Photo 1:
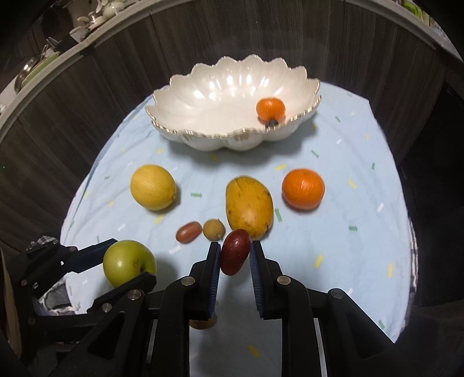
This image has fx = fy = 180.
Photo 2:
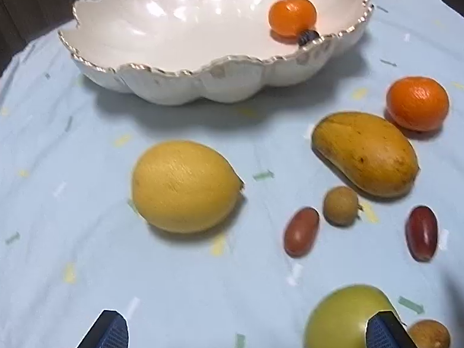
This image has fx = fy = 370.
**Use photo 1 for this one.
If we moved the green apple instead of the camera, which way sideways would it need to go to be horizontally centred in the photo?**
Right

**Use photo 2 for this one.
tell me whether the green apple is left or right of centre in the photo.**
Right

